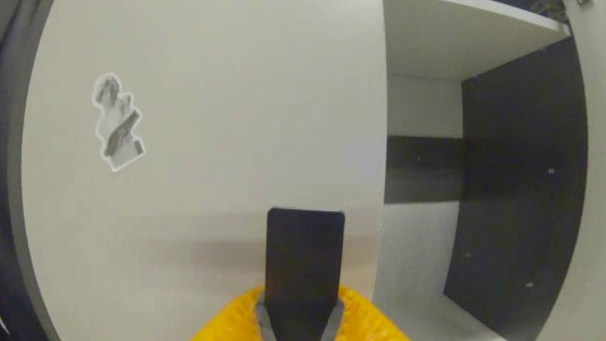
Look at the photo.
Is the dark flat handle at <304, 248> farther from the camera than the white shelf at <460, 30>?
No.

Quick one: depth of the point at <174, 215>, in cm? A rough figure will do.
About 19 cm.

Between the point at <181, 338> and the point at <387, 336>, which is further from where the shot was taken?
The point at <181, 338>.

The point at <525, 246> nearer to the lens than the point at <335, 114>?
No.

